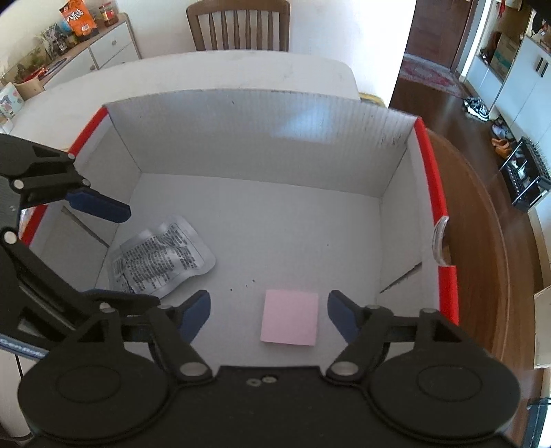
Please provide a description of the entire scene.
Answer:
An open grey box with red strips on its edges rests on a white table in a room with a dark wooden floor. Inside the box are a silvery packet and a small pink square item, and black gripper parts occupy the lower and left portions of the view. Cluttered surfaces, a doorway and some footwear are visible in the background.
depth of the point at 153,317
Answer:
3.0 inches
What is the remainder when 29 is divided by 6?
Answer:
The remainder is 5.
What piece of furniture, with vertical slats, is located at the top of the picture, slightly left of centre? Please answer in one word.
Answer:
Chair
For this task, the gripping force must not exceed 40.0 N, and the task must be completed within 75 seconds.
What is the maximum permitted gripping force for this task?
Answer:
The maximum permitted gripping force is 40.0 N.
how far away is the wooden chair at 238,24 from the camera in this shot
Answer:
30.3 inches
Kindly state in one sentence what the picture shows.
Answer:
The picture shows a black gripper positioned over an open grey box that holds a silvery packet and a pink square item.
